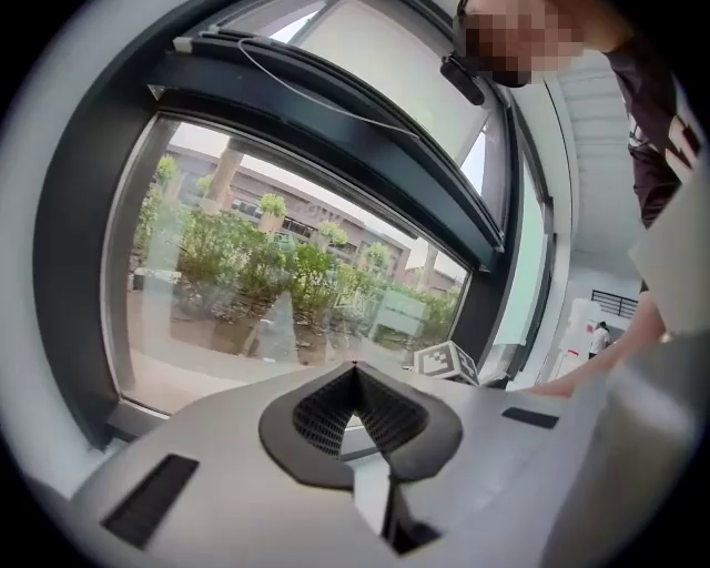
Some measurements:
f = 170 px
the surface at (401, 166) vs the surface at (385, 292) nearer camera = surface at (401, 166)
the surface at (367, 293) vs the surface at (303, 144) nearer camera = surface at (303, 144)
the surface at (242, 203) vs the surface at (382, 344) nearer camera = surface at (242, 203)
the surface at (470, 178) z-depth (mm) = 537
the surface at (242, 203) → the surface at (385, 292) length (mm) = 337
